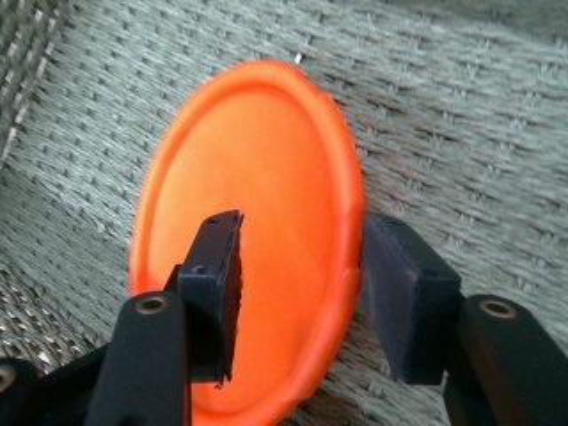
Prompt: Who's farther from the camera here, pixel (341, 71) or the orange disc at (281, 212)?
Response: pixel (341, 71)

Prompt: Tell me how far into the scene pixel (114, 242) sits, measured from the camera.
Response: approx. 0.224 metres

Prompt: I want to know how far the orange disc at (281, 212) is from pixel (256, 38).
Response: approx. 0.102 metres

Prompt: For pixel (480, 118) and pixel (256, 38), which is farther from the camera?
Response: pixel (256, 38)

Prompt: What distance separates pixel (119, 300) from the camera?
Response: approx. 0.218 metres

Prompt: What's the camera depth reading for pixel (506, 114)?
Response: approx. 0.155 metres

